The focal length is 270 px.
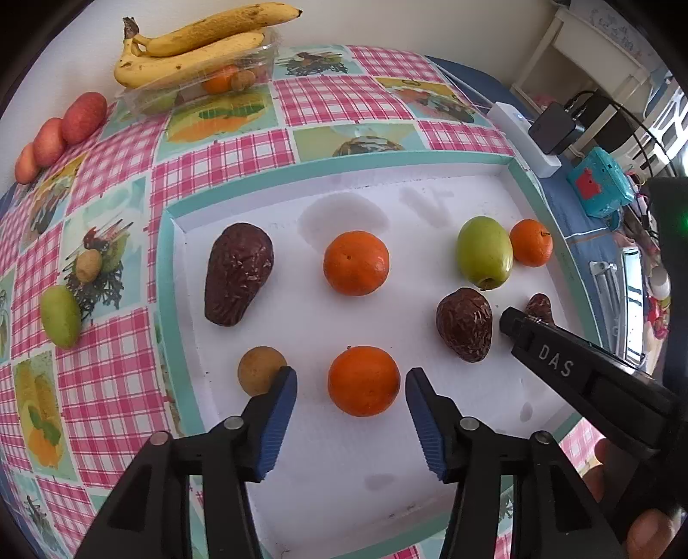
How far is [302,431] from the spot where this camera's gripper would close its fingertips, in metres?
0.04

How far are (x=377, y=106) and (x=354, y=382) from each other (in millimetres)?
249

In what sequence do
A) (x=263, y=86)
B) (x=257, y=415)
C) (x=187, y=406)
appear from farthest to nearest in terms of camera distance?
(x=263, y=86), (x=187, y=406), (x=257, y=415)

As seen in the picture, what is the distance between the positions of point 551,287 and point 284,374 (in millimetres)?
230

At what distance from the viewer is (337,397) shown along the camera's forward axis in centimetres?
12.0

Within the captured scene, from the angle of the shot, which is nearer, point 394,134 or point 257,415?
point 257,415

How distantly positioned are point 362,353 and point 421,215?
0.380ft

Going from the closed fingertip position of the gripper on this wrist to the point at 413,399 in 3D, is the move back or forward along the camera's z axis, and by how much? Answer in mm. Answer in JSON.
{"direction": "back", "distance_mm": 25}

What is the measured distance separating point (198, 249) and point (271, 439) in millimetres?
132

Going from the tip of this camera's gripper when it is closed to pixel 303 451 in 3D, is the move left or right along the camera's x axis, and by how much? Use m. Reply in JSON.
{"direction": "left", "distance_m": 0.025}

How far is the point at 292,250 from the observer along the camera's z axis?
0.525ft

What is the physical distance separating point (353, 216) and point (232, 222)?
0.08 metres

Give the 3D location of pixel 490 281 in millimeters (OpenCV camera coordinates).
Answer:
(88, -13, 148)

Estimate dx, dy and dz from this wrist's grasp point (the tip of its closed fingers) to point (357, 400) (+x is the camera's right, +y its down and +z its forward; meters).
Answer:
(0.004, 0.011, -0.015)

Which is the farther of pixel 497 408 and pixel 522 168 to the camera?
pixel 522 168

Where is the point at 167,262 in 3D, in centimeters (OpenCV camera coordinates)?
(-10.4, -2.3, 12.5)

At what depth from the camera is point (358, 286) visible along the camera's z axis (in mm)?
136

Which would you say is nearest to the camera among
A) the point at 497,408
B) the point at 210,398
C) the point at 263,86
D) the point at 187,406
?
the point at 187,406

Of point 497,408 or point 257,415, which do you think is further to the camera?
point 497,408

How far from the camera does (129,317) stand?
134mm

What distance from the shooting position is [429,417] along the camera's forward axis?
0.08m

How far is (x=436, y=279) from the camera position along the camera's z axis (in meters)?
0.17

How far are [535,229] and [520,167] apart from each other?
0.08 metres

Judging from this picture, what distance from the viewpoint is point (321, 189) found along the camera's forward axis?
0.563 ft

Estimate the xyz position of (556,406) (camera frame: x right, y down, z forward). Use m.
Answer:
(0.175, 0.088, 0.159)

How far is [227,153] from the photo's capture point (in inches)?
6.75

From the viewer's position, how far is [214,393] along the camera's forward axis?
13.0cm
